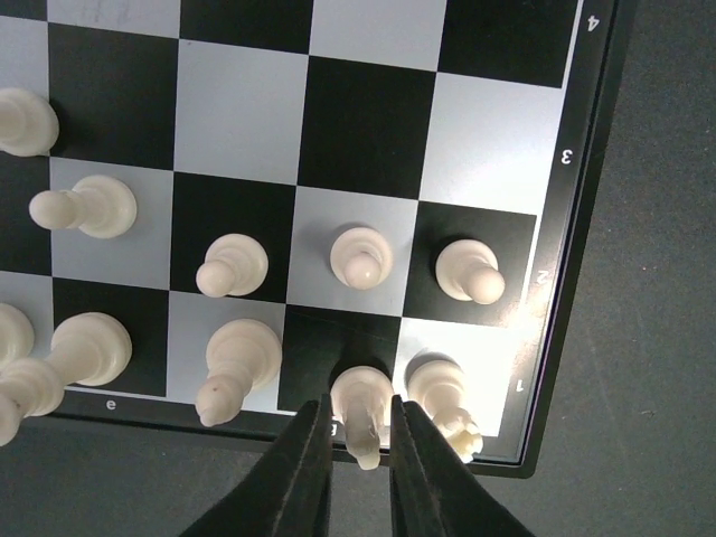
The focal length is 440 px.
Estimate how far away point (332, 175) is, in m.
0.112
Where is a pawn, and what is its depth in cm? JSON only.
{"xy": [101, 206], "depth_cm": 10.3}
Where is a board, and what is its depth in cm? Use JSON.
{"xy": [431, 123], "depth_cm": 10.9}
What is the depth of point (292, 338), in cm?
12.0
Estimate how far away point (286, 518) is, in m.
0.052
